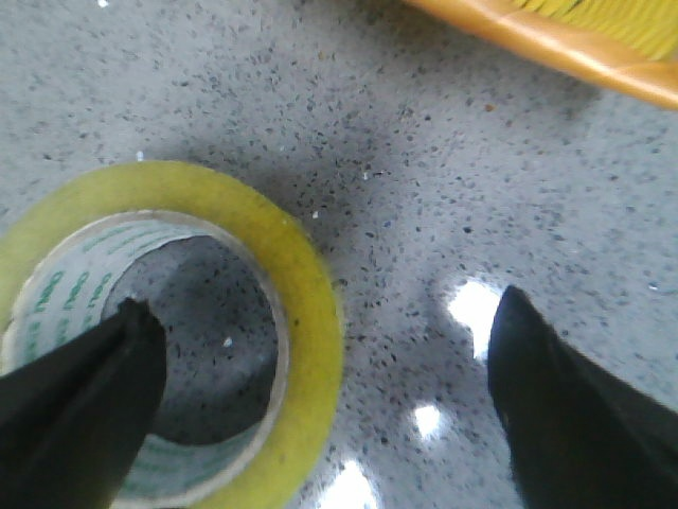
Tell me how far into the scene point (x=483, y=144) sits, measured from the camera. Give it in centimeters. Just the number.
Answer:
19.6
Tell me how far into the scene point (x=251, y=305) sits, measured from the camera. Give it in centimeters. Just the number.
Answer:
19.5
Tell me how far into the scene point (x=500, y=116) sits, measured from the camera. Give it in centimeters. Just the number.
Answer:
19.7
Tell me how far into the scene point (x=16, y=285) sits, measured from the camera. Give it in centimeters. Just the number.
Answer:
15.3
